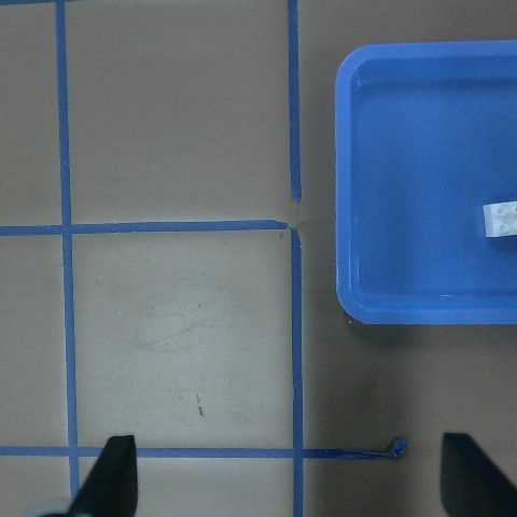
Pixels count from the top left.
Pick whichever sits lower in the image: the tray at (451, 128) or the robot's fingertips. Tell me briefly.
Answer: In the image, the robot's fingertips appear lower than the tray at (451, 128).
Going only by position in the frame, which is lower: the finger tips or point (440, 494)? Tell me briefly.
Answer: Point (440, 494) is lower in the frame.
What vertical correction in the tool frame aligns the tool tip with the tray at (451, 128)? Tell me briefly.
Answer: The tray at (451, 128) is 6 inches up.
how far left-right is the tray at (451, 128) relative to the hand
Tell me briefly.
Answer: About 7 inches to the right.
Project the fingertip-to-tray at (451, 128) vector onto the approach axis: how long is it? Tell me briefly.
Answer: I'd say 14 inches.
